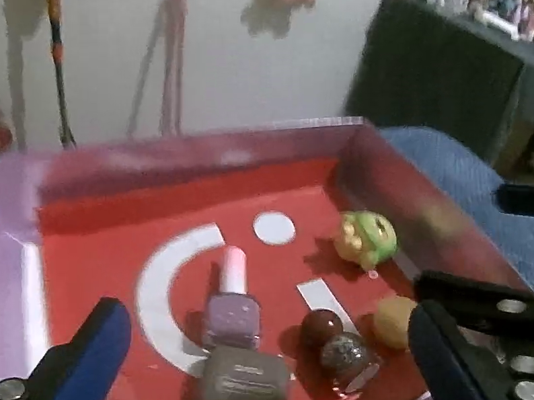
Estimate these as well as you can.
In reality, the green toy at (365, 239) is 0.045 m wide.
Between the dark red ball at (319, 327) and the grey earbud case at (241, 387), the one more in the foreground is the grey earbud case.
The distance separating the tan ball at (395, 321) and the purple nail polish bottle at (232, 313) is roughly 0.104 m.
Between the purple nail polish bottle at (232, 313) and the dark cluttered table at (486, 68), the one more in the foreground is the purple nail polish bottle.
